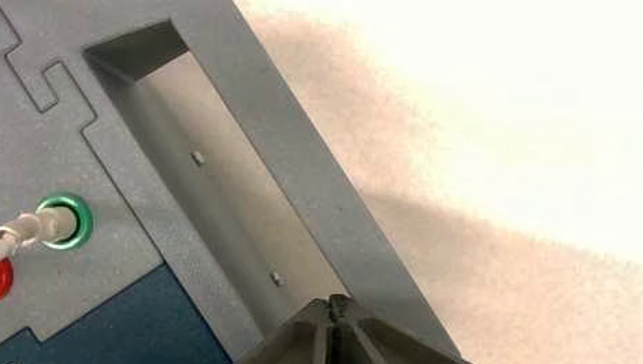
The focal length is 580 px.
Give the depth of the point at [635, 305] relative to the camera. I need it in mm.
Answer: About 199 mm.
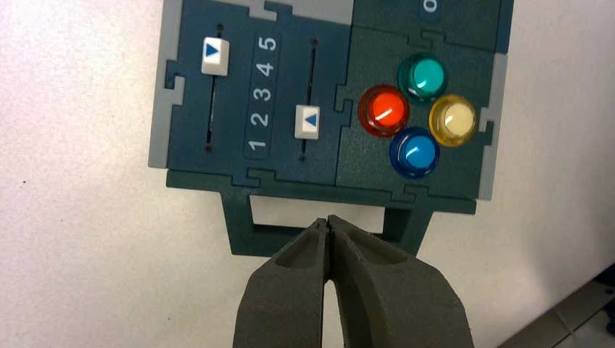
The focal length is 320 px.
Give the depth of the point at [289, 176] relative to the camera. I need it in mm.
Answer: About 189 mm.
